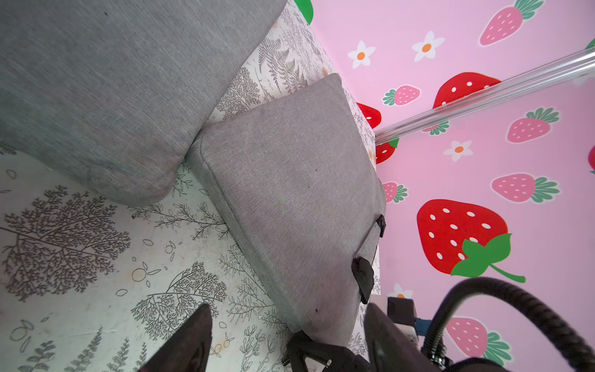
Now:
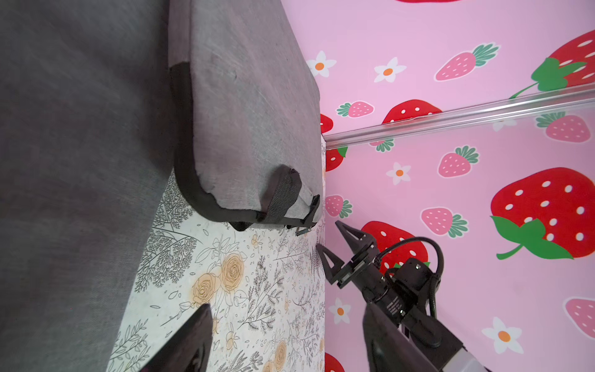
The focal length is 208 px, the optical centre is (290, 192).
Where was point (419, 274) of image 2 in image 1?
moved
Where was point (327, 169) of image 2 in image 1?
[379, 161]
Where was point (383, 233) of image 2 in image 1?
[446, 210]
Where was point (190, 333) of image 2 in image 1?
on the gripper
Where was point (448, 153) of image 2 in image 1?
[518, 119]
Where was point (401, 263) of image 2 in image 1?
[471, 239]
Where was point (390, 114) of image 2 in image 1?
[439, 95]
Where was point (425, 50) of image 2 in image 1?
[459, 17]
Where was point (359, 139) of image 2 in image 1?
[409, 127]
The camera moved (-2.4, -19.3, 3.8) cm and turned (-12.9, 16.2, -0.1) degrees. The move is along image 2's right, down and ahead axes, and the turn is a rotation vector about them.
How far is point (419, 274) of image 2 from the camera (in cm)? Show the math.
In image 1: it moved, so can't triangulate
Depth: about 37.5 cm
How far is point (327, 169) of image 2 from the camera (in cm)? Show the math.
In image 1: (379, 161)
Lens distortion: small
With the camera's turn undone = (379, 161) rotated by (12.9, -16.2, 0.1) degrees = (318, 115)
Parallax in y = 115 - 169 = -54 px
Pixels from centre = 115 - 192 = -77 px
Depth = (focal length * move down - pixels from centre * move ahead) / parallax = (208 * (-19.3) - (-77) * 3.8) / (-54) = (-4014.4 - (-292.6)) / (-54) = -3721.8 / (-54) = 68.9 cm
